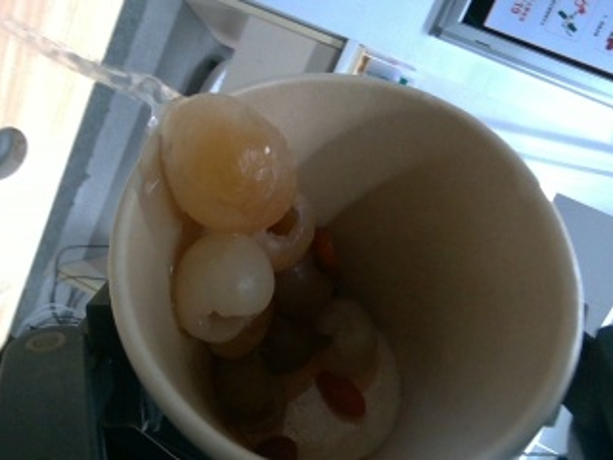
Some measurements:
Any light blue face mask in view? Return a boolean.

False

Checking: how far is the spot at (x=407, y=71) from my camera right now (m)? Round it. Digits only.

1.47

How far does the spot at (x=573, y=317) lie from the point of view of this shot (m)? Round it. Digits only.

0.07

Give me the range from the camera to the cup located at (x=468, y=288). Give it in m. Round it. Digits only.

0.10

